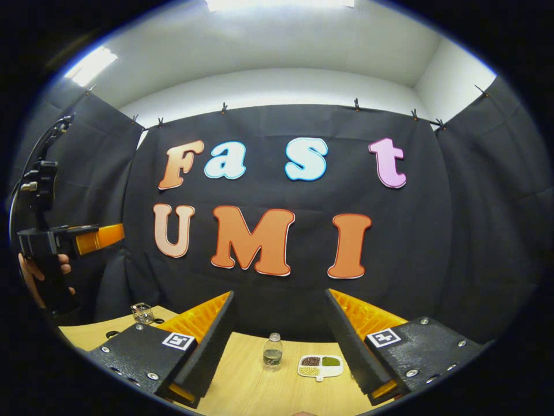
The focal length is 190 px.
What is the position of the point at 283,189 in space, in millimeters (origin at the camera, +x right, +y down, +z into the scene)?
(23, -74, 634)

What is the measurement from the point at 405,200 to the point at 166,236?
977 mm

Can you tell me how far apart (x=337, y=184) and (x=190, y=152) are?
655mm

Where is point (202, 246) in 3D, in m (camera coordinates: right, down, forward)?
(-0.290, 0.168, 0.663)

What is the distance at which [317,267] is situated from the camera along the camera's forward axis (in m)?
0.591

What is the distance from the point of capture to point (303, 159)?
24.71 inches

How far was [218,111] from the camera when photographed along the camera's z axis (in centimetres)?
79.4

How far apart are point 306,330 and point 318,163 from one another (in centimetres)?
72.9

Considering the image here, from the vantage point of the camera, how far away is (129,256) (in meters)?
0.723

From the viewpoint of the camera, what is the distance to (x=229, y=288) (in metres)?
0.620

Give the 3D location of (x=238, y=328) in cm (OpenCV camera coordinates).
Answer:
(-16.2, 56.0, 59.4)

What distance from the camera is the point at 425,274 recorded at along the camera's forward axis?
1.457ft

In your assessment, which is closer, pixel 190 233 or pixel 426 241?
pixel 426 241

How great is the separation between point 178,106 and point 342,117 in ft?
3.094

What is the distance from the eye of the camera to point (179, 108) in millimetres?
845

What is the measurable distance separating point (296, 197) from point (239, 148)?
0.322 m

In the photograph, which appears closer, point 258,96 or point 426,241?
point 426,241

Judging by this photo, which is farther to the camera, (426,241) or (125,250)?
(125,250)

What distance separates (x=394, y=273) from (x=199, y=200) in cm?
81.3

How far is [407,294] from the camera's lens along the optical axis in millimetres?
480

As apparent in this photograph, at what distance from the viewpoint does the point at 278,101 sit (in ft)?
2.435
